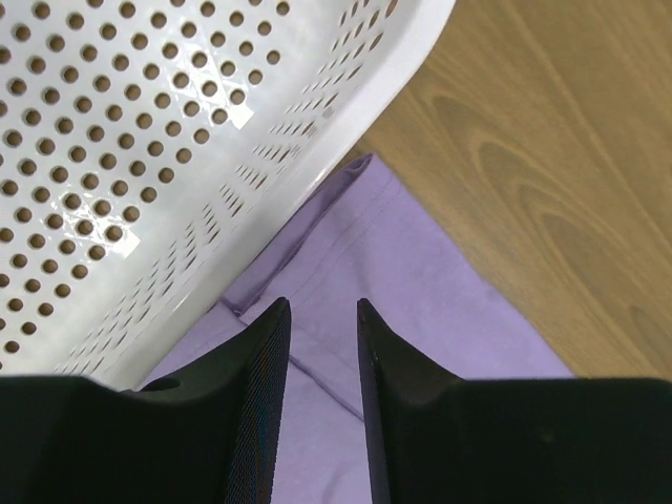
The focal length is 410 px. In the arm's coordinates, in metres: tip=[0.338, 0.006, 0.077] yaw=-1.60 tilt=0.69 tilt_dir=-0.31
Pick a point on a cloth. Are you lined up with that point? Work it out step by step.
Cloth: at (362, 240)
Where the gripper would land if it went straight down: (299, 269)
Gap right in the image ≈ 0.034 m
Gap up in the image ≈ 0.013 m
Image right, in the arm's axes = (cos(yaw), sin(yaw)) = (cos(-1.60), sin(-1.60)) = (-0.029, -1.000)
Image up, in the arm's axes = (-sin(yaw), cos(yaw)) = (1.000, -0.029)
Move = gap right × image right + gap up × image up = 0.034 × (-0.029, -1.000) + 0.013 × (1.000, -0.029) = (0.012, -0.034) m
Goal = tip + move = (0.338, 0.006) + (0.012, -0.034) = (0.350, -0.028) m
Distance to move = √(0.012² + (-0.034)²) = 0.036 m
Lined up (within 0.02 m)? 0.036 ≥ 0.02, so no
